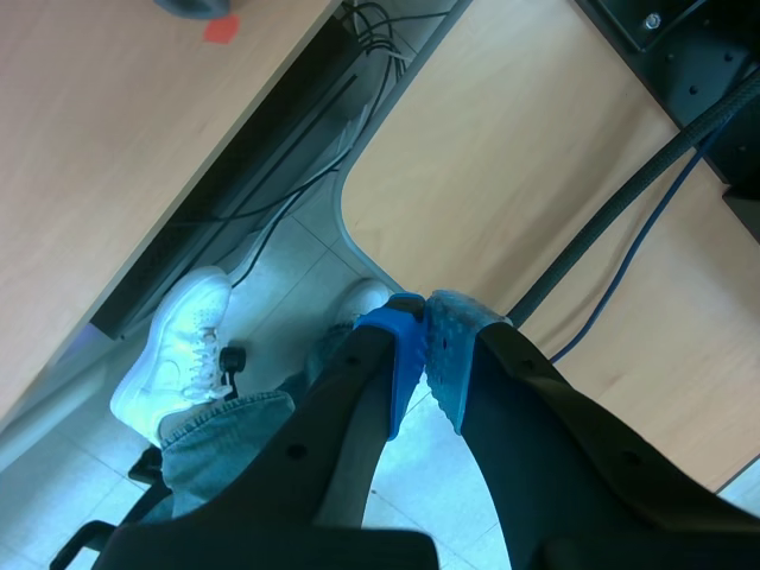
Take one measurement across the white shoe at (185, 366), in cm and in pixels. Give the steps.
Actual size ≈ 25.3 cm
Edge pixels: (148, 439), (229, 281)
Size in pixels = √((229 − 148)² + (439 − 281)²) = 178 px
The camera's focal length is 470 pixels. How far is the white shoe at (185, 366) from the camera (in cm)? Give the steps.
Distance from the camera = focal length × actual size / size in pixels = 470 × 25.3 / 178 = 66.8 cm
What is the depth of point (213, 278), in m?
0.67
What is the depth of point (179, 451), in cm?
63.7
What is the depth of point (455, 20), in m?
0.34
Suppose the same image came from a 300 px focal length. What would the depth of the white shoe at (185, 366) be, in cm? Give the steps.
Distance from the camera = focal length × actual size / size in pixels = 300 × 25.3 / 178 = 42.6 cm
